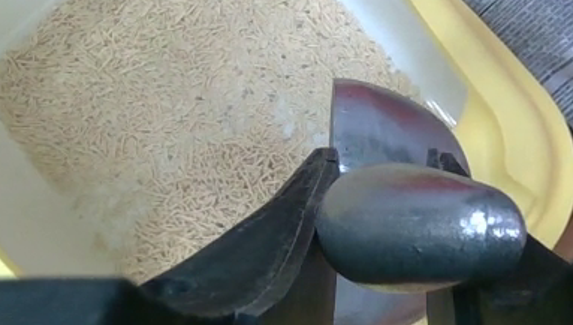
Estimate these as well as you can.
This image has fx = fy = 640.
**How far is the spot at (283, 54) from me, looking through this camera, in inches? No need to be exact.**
17 in

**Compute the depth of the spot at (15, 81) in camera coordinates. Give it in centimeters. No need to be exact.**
46 cm

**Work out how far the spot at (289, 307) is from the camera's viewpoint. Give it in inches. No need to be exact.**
3 in

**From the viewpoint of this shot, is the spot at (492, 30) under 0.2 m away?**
no

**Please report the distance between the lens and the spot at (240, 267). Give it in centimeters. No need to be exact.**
9 cm

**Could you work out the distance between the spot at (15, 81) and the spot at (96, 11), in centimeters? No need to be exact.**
7 cm

